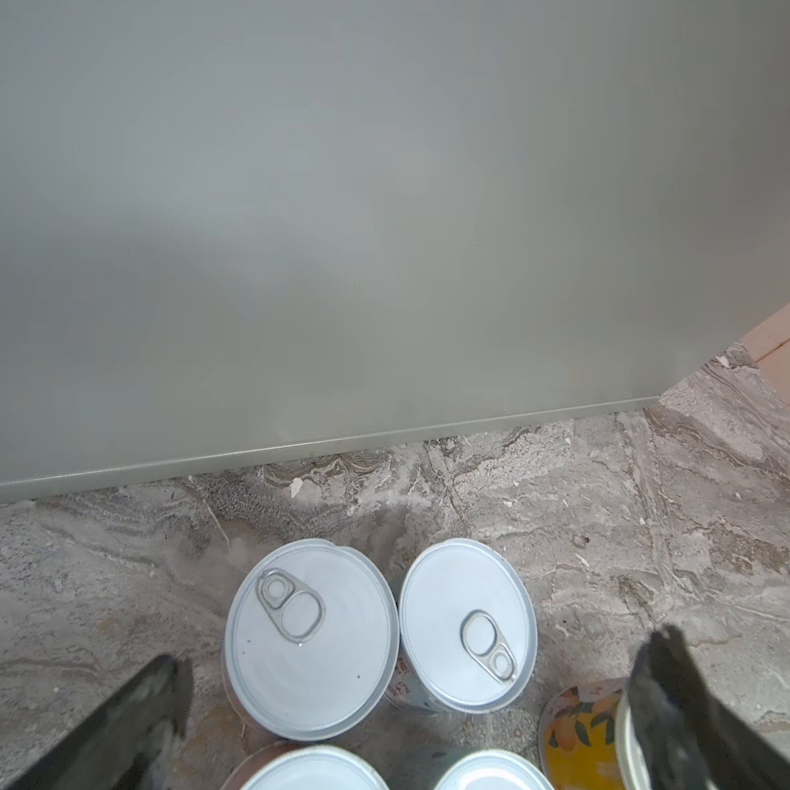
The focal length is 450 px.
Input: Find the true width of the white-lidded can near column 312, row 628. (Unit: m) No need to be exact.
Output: Approximately 0.07m.
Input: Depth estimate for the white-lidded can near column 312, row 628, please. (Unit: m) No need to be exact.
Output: Approximately 0.20m.
